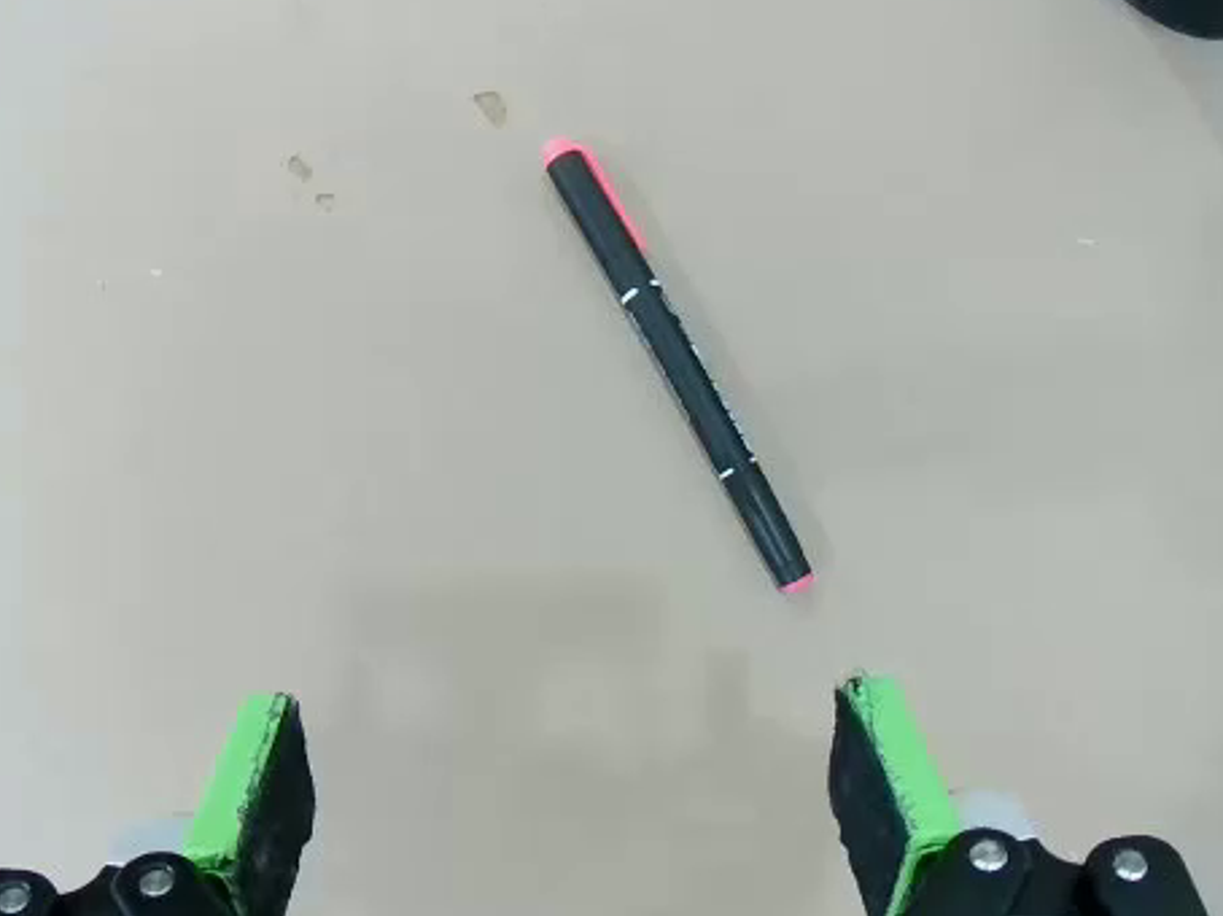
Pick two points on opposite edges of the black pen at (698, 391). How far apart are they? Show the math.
Physical size ≈ 13.6 cm
Edges: (559, 141), (806, 586)
Apparent size = √((806 - 559)² + (586 - 141)²) = 509 px
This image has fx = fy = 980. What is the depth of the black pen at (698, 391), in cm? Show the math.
Distance from the camera = focal length · physical size / apparent size = 980 · 13.6 / 509 = 26.2 cm
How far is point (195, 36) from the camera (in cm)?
28.5
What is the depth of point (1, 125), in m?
0.294
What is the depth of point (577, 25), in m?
0.266
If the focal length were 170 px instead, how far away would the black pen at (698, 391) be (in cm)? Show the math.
Distance from the camera = focal length · physical size / apparent size = 170 · 13.6 / 509 = 4.5 cm
